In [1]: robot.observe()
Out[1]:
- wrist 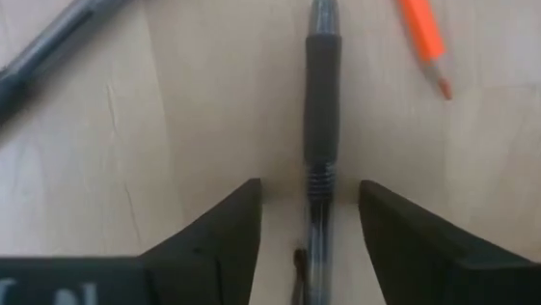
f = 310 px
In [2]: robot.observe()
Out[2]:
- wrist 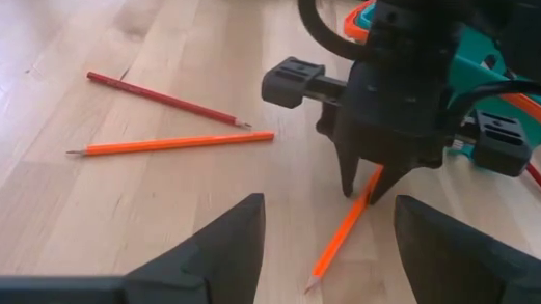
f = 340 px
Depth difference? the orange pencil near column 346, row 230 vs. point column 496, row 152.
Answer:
2.3 inches
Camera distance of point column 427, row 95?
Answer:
7.5 inches
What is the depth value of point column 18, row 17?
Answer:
16.7 inches
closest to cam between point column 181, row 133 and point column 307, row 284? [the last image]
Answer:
point column 307, row 284
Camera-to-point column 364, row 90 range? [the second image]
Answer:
7.6 inches
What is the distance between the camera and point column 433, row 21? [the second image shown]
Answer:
7.1 inches
